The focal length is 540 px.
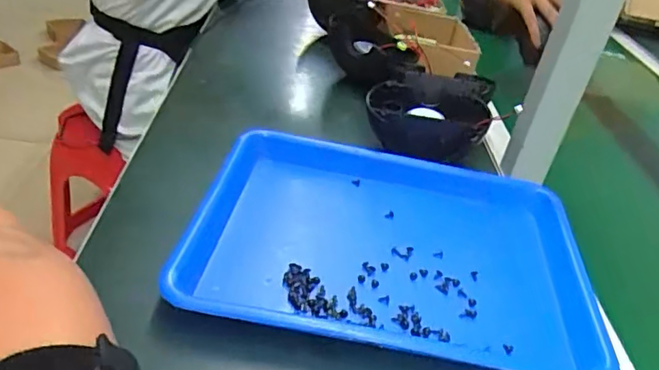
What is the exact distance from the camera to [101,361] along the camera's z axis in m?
0.24

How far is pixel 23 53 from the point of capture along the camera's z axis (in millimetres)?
1878

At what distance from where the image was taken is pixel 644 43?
41.69 inches

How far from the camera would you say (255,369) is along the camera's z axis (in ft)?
1.21

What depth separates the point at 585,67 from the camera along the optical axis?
0.50 m

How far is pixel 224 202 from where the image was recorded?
480mm

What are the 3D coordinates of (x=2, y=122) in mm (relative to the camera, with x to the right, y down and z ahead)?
(-990, -189, 1702)

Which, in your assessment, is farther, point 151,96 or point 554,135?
point 151,96

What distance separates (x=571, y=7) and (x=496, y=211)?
0.653 ft

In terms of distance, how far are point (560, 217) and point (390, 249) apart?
6.62 inches

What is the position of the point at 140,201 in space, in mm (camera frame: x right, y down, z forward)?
(-161, 14, 472)

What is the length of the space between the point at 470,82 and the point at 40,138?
56.08 inches

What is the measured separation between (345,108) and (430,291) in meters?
0.36

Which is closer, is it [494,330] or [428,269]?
[494,330]

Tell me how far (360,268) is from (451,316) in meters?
0.08

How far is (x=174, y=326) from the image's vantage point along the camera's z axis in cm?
39.0

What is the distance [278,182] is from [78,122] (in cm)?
60.8

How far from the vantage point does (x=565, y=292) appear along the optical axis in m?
0.42

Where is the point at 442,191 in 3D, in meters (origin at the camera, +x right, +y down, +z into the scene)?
(0.115, 0.006, 0.548)

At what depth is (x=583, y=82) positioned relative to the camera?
51.4 cm

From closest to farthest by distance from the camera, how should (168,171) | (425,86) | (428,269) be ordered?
1. (428,269)
2. (168,171)
3. (425,86)

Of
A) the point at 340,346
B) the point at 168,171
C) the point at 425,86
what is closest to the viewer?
the point at 340,346

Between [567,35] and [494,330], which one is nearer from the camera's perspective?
[494,330]
